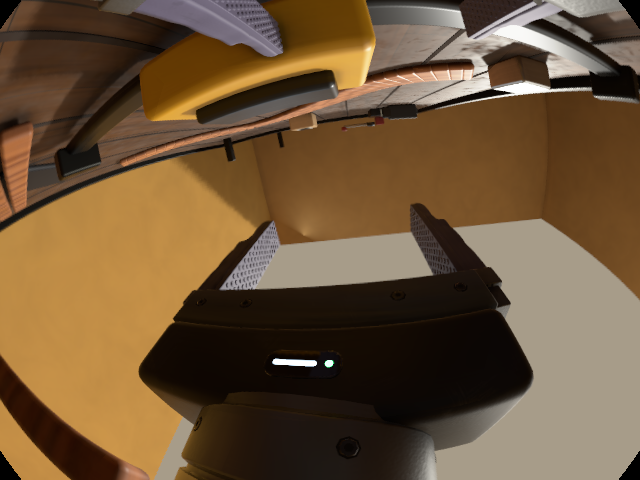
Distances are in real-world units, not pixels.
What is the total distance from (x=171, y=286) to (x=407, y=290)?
68.49 inches

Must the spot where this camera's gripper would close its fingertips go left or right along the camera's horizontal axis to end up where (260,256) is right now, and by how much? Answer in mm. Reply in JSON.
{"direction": "left", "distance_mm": 60}

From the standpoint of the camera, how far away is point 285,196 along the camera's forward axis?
3.216 m

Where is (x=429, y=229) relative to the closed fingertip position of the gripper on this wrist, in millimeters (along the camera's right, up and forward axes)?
(46, -6, -60)

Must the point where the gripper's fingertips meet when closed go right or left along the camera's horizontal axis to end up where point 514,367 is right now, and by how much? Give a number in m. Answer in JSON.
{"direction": "right", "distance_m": 0.025}

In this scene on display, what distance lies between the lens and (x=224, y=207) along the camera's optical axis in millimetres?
2197

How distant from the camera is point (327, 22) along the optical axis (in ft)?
0.298

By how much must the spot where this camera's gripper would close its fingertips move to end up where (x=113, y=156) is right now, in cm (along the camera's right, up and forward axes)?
(-73.4, 27.8, 35.0)

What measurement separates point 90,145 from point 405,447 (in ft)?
1.529

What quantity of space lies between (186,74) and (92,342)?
1.383 meters

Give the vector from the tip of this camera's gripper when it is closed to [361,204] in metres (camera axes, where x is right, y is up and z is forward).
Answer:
(0.556, 0.479, 2.945)

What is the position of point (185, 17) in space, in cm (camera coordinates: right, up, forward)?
(-4.2, 7.0, 3.9)

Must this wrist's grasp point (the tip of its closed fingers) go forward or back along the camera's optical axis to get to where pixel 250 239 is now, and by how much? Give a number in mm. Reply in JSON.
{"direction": "back", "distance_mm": 28}

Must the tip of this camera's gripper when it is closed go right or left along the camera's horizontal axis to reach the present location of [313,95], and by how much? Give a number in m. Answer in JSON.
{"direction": "left", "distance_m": 0.023}

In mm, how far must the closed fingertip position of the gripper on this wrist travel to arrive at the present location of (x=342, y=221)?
3118

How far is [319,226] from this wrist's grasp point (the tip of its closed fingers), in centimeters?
317.8

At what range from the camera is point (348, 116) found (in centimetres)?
168.7

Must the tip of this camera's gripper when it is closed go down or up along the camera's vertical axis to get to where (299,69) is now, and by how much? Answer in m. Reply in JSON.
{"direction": "up", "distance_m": 0.101}

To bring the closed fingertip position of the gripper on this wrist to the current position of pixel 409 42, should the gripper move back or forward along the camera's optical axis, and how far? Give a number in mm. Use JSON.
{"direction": "forward", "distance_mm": 78}

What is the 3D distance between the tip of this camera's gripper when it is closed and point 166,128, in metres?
0.676
